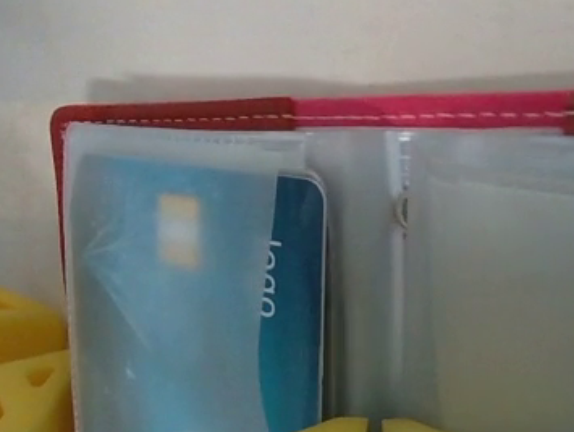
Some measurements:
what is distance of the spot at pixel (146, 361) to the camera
11.0 centimetres
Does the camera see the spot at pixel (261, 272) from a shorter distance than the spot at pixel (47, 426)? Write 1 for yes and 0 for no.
1
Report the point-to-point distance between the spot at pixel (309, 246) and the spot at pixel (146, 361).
3.9 centimetres
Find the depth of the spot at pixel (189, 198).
9.9 centimetres
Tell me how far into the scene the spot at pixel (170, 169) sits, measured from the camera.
10.1 centimetres
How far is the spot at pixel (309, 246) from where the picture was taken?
9.0 centimetres
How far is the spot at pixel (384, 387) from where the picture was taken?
9.4 centimetres
